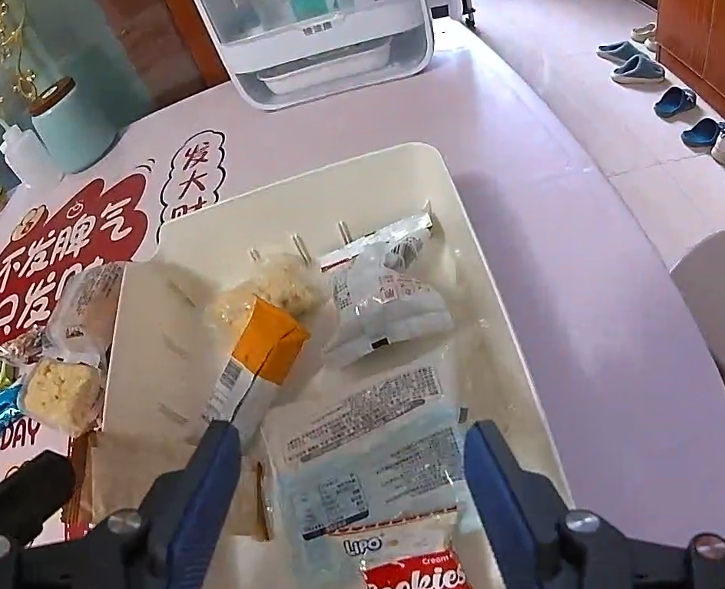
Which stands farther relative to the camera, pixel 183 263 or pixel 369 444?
pixel 183 263

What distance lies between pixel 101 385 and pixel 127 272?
0.378ft

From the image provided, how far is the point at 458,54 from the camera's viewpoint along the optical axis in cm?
54.3

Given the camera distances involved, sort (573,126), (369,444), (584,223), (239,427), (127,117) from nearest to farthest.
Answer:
(369,444) → (239,427) → (584,223) → (127,117) → (573,126)

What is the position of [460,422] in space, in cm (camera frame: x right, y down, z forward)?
(5.1, 6.7, 23.6)

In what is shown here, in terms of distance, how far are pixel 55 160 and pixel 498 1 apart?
248.2 centimetres

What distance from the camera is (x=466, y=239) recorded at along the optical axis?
0.277 meters

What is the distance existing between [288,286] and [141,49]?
56.6 centimetres

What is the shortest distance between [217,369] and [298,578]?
17.2 cm

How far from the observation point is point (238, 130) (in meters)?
0.555

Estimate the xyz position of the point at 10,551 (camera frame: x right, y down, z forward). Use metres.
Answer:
(-0.065, 0.047, 0.059)

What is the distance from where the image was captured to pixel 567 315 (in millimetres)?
309

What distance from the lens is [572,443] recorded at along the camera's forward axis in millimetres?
260

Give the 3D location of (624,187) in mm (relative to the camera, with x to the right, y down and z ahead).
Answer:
(804, -332, 1259)

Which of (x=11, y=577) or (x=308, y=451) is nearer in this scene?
(x=11, y=577)

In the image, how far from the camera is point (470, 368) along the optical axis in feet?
0.923

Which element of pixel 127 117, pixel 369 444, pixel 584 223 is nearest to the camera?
pixel 369 444

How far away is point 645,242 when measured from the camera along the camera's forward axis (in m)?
0.325

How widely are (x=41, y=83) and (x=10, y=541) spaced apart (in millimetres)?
831

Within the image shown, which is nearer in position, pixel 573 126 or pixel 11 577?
pixel 11 577

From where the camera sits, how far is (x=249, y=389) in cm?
29.0

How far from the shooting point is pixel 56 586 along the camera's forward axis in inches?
2.32

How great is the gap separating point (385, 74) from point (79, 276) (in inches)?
16.29
